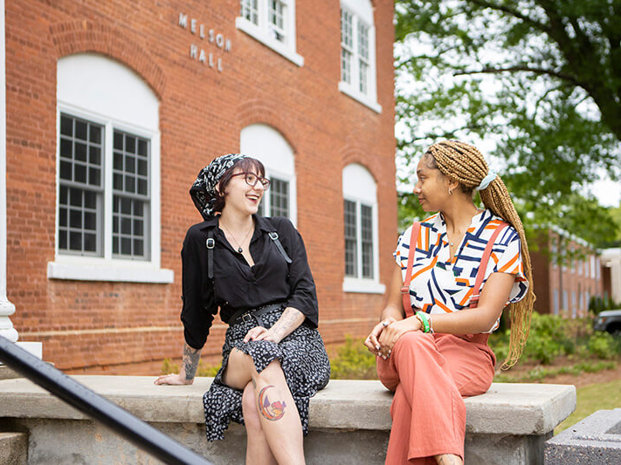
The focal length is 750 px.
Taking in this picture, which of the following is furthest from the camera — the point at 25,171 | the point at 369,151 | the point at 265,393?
the point at 369,151

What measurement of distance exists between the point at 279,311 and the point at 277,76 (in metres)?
9.09

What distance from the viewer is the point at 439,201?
3669 mm

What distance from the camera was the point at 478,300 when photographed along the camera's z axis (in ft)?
11.5

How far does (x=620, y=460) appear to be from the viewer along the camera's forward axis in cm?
311

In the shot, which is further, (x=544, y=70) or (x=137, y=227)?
(x=544, y=70)

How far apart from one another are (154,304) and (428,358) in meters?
6.76

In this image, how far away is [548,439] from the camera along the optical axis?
3552 mm

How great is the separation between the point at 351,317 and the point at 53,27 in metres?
8.36

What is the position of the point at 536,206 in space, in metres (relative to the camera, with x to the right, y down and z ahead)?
(7.20, -0.83, 23.84)

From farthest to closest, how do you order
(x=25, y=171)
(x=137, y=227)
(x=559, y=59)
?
1. (x=559, y=59)
2. (x=137, y=227)
3. (x=25, y=171)

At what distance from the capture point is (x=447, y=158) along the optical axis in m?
3.60

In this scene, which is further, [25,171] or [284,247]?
[25,171]

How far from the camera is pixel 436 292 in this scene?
358 cm

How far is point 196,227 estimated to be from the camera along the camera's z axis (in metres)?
4.05

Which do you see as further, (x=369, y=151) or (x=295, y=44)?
(x=369, y=151)

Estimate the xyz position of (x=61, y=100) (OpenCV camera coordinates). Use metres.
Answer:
(-2.76, -1.46, 8.36)

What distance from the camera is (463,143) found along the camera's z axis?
3.68 m

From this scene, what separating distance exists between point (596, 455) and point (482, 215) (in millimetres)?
1212

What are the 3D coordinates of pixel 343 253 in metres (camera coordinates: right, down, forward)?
(0.64, 0.41, 14.59)

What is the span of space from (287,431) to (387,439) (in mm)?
591

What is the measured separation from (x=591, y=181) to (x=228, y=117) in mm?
11384

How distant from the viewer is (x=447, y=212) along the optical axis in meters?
3.71
